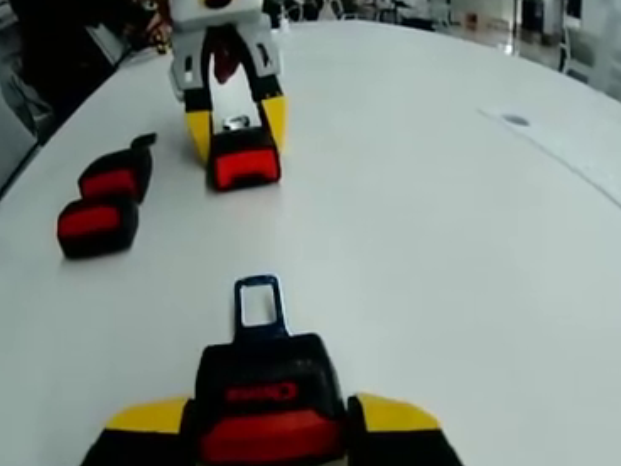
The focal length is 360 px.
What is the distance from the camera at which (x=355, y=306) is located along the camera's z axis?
6.62 inches

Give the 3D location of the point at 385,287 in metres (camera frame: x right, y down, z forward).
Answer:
(0.038, 0.027, 0.177)

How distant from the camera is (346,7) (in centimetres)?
479.1

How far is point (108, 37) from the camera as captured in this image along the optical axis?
99.3 centimetres

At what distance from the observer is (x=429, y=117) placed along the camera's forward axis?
37.7 cm

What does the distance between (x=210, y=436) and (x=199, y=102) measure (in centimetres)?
25.2

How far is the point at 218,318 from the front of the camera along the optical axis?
16.3 centimetres

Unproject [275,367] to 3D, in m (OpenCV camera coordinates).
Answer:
(-0.011, 0.046, 0.115)

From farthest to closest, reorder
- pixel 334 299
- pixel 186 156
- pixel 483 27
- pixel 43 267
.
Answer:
pixel 483 27 > pixel 186 156 > pixel 43 267 > pixel 334 299

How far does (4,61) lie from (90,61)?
1.507m

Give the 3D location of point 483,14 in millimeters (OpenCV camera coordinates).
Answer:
(3005, -3587, 4611)

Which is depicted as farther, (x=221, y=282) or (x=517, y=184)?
(x=517, y=184)

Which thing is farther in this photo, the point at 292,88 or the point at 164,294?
the point at 292,88

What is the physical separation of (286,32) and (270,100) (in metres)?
1.023

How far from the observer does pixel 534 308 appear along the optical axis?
160 millimetres

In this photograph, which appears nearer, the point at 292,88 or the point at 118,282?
the point at 118,282

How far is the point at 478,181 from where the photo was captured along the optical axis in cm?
26.2

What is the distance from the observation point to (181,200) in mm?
249

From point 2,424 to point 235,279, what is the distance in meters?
0.147

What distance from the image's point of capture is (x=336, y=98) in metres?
0.432

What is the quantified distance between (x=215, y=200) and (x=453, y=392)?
0.642 ft

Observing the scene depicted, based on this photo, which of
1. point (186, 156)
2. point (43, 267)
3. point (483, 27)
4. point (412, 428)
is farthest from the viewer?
point (483, 27)

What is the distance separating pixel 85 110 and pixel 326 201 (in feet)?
1.770
